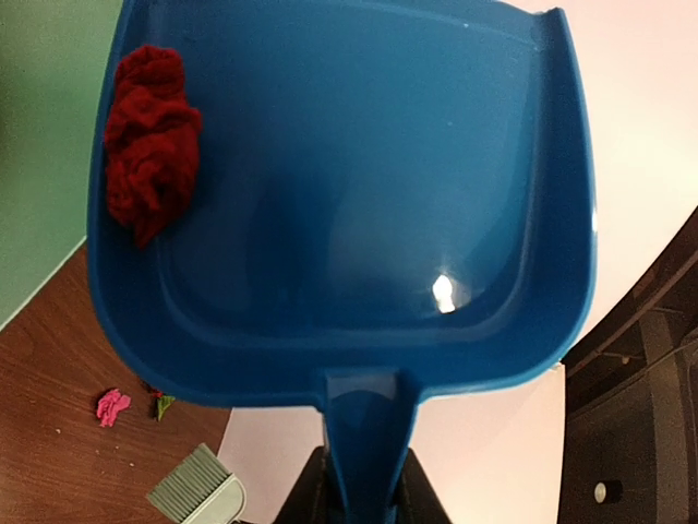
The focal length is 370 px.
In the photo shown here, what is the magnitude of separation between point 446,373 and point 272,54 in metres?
0.088

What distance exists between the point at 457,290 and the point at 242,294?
5.5 cm

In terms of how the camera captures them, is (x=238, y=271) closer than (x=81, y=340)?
Yes

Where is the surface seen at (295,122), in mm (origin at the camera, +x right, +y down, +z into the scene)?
(-15, -37, 84)

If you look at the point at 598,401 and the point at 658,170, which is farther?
the point at 598,401

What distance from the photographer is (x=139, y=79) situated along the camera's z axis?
6.5 centimetres

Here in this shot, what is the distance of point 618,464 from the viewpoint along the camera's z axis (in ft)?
7.336

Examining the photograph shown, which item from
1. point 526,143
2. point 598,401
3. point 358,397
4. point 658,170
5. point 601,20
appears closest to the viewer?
point 358,397

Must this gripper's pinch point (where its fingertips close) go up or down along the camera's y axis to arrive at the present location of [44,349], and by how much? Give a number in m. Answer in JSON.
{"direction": "down", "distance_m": 0.039}

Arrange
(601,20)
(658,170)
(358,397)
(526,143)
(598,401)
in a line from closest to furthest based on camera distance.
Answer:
(358,397)
(526,143)
(601,20)
(658,170)
(598,401)

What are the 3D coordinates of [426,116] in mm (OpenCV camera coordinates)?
(18, -41, 89)

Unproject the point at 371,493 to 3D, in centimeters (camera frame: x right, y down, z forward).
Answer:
(0.3, 4.7, 6.9)

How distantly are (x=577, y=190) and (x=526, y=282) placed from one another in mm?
29

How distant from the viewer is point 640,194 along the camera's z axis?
50.3cm

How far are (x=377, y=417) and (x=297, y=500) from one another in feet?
0.080

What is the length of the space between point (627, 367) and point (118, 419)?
346.6cm

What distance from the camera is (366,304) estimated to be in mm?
90

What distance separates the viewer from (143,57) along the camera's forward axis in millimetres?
65

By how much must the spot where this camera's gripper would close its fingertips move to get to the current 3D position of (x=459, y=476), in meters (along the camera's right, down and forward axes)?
(0.272, 0.493, 0.765)

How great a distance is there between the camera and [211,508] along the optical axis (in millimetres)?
418

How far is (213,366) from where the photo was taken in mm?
75

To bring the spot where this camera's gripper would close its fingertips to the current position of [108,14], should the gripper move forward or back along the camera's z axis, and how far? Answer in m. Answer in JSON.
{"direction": "forward", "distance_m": 0.038}

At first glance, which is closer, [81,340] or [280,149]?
[280,149]

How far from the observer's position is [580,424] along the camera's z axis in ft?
9.697

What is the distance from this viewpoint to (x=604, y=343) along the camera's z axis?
2775 millimetres

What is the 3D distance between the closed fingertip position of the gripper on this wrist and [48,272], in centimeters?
14.1

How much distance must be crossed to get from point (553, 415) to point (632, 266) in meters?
0.545
